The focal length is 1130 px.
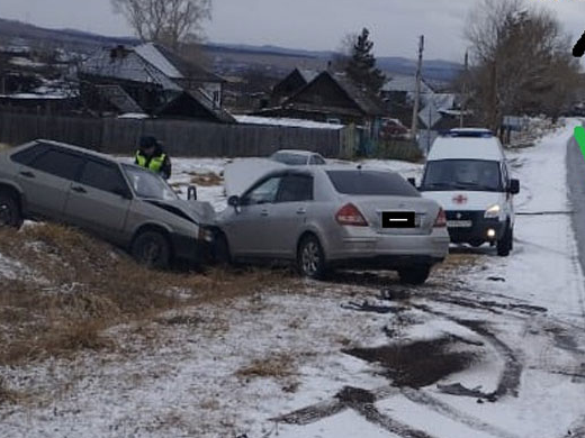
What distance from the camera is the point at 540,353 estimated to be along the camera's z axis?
1055cm

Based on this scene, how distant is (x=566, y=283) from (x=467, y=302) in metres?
3.20

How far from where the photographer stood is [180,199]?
16.1 meters

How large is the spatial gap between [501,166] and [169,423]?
15.6 meters

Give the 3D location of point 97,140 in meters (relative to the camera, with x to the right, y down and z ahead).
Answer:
(-10.48, -4.20, 60.36)

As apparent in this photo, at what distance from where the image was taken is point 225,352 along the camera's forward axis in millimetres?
9334

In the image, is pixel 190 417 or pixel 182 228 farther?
pixel 182 228

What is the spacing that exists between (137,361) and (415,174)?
4436cm

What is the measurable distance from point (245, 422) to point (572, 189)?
126 feet

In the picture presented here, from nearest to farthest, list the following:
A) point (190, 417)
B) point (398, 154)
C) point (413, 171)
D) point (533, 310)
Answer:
point (190, 417) < point (533, 310) < point (413, 171) < point (398, 154)

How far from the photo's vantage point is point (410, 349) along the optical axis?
399 inches

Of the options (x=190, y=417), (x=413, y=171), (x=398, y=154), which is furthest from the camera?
(x=398, y=154)

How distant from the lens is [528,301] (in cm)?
1410

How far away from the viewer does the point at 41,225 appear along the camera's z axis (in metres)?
13.9

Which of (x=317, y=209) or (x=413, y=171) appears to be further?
(x=413, y=171)

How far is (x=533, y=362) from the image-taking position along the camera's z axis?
33.1 ft

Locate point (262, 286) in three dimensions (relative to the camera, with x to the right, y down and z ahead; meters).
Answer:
(-0.35, 0.80, 13.34)

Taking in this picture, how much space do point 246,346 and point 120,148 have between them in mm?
51787

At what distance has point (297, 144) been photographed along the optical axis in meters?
66.5

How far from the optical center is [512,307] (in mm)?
13485

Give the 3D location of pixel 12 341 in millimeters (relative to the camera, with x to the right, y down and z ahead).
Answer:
(-2265, 999, 9109)

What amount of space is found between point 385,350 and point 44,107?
205 ft
